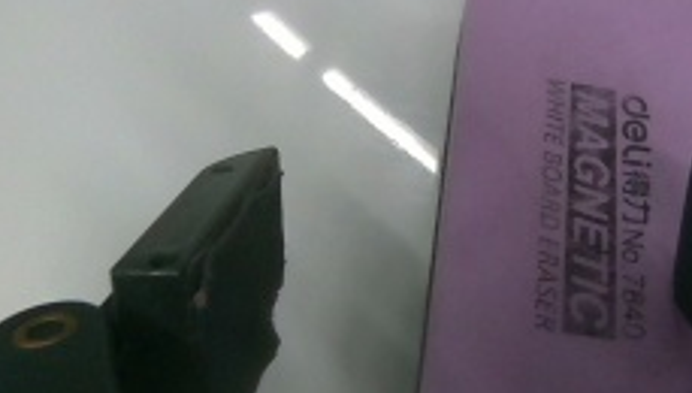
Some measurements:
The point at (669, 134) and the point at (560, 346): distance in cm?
3.9

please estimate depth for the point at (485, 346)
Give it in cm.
8.5

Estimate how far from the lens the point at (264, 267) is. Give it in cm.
8.6

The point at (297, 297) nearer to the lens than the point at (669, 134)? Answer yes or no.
no

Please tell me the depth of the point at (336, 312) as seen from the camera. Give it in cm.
13.3

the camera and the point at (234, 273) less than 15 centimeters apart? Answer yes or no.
yes

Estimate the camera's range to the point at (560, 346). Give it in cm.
8.5

